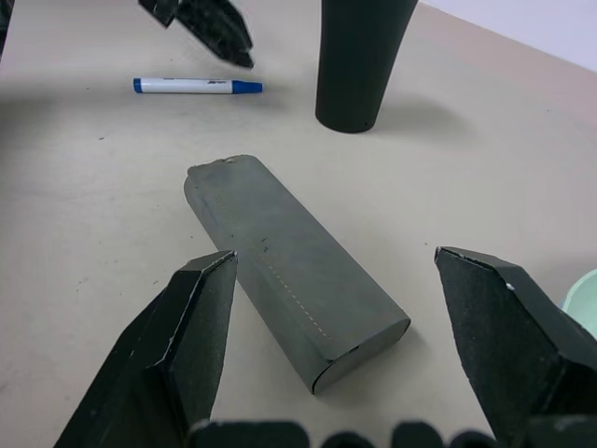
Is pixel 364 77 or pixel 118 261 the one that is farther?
pixel 364 77

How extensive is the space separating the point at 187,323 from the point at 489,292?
6.1 centimetres

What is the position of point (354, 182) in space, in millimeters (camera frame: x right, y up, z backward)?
(47, 32, -284)

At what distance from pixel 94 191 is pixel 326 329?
189 millimetres

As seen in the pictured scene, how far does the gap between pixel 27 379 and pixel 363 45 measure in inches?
11.60

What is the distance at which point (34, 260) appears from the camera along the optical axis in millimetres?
201

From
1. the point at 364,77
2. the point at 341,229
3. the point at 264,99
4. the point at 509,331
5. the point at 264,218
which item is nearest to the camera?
the point at 509,331

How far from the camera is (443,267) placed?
3.96 inches

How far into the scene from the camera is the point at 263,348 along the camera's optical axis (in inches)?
7.06

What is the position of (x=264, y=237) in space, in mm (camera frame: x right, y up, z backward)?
(-15, -7, -193)

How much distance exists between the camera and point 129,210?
23.9 centimetres

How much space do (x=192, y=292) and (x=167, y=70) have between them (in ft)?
1.302

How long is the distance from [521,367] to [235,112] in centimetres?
32.6

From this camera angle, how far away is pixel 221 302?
0.091 m

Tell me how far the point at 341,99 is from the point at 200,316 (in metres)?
0.284

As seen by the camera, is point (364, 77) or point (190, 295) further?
point (364, 77)

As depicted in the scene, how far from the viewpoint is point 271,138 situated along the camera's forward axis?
0.320 meters

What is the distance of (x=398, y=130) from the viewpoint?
356 millimetres

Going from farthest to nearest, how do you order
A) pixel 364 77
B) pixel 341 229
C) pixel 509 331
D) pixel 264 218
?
1. pixel 364 77
2. pixel 341 229
3. pixel 264 218
4. pixel 509 331

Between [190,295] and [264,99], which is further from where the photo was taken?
[264,99]

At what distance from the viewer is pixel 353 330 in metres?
0.155

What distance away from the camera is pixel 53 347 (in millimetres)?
168

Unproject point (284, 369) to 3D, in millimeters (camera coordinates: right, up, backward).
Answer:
(-4, -68, -173)
